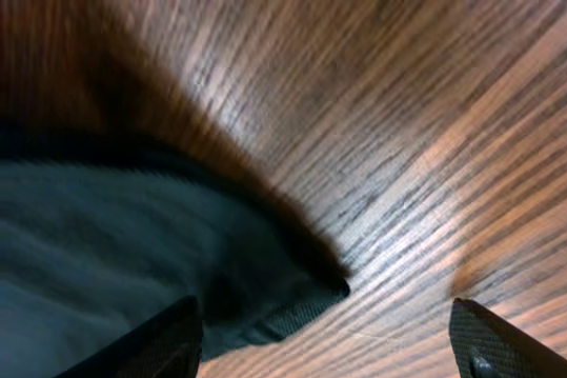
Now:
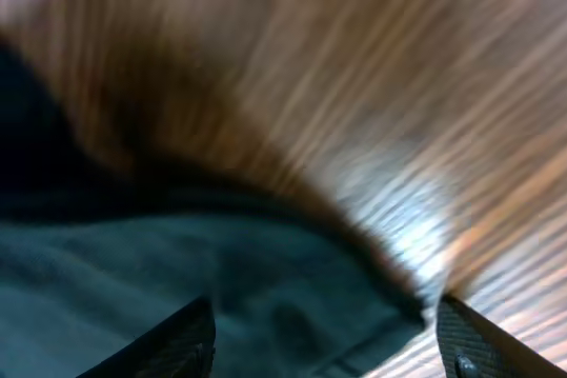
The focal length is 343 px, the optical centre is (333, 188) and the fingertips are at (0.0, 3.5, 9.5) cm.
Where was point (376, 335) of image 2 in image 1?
[294, 298]
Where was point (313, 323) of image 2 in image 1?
[235, 287]
